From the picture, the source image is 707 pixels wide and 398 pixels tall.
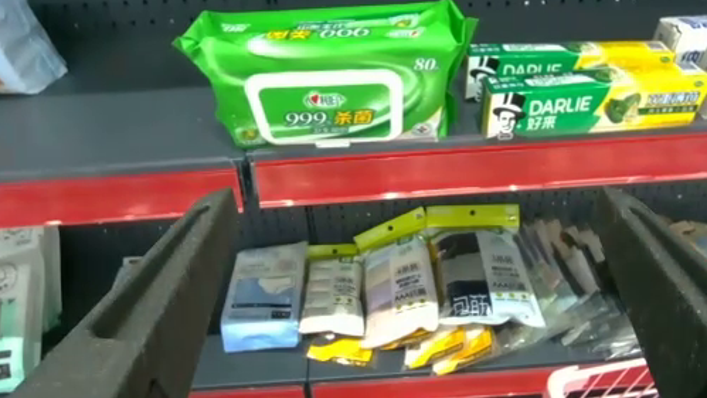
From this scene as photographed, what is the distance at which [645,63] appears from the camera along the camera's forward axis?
0.405 m

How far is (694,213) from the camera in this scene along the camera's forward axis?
2.822 feet

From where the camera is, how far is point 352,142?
15.71 inches

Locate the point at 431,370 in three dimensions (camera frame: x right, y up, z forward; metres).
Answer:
(0.116, -0.255, 0.678)

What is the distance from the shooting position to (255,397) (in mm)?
700

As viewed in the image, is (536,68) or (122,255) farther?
(122,255)

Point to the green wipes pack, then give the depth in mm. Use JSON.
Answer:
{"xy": [329, 70], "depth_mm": 338}

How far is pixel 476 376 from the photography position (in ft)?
2.192

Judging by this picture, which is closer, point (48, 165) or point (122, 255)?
point (48, 165)

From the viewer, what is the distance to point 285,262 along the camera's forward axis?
80.5cm

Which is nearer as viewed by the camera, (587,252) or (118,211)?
(118,211)

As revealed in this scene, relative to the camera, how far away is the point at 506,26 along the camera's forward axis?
0.586 m

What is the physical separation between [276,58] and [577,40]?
1.270ft

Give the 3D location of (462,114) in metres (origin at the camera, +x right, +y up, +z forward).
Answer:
(0.101, 0.078, 0.428)

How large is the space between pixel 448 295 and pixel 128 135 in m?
0.464

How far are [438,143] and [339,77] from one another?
0.110 m

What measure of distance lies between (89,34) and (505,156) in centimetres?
54.4

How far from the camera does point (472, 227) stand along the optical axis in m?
0.779
